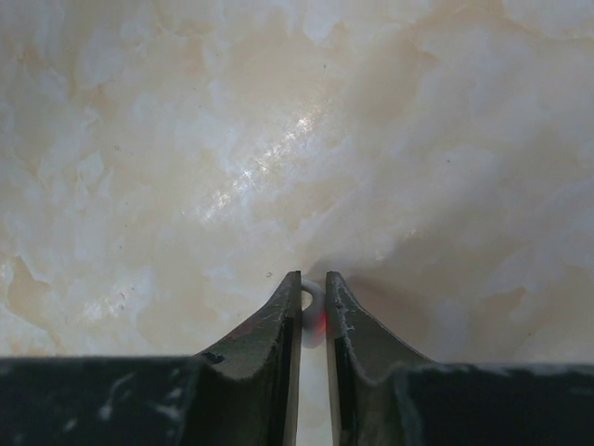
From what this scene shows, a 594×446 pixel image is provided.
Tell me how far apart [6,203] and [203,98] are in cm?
13.5

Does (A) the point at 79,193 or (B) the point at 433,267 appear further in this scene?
(A) the point at 79,193

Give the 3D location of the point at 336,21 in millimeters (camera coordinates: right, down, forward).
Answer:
(15, -78, 154)

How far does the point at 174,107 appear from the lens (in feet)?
0.603

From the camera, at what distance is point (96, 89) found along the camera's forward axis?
202 mm

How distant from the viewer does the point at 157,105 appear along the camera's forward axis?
0.616 feet

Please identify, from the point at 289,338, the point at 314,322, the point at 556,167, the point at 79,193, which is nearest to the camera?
the point at 289,338

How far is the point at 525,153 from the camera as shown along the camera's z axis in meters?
0.128

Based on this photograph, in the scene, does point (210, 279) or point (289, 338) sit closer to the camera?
point (289, 338)

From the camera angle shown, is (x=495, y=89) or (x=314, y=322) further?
(x=314, y=322)

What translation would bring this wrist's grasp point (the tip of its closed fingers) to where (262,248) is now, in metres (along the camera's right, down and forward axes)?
(-0.021, -0.011, 0.018)

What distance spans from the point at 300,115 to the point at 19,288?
0.180 m

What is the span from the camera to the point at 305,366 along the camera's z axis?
0.160m

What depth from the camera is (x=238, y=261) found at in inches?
6.75

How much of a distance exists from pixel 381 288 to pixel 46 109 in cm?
19.3

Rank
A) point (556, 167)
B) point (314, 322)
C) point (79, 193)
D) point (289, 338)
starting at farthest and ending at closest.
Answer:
1. point (79, 193)
2. point (314, 322)
3. point (556, 167)
4. point (289, 338)

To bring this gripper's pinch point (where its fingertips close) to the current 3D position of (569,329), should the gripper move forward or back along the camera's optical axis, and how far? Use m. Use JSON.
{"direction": "back", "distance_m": 0.025}

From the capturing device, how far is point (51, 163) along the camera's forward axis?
0.215 metres

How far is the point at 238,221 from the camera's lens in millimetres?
171

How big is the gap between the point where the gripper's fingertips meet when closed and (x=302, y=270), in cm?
1.3

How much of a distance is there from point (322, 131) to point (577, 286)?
0.341 ft

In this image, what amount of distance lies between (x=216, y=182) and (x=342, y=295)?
8.6 cm

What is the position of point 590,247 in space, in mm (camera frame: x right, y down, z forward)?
(94, 8, 121)

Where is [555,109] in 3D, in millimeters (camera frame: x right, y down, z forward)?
(85, -37, 125)

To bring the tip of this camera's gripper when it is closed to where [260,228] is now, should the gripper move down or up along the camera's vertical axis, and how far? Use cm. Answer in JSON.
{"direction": "up", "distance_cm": 1.9}

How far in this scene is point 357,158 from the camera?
15.1 cm

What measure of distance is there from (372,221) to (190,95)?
9.9 centimetres
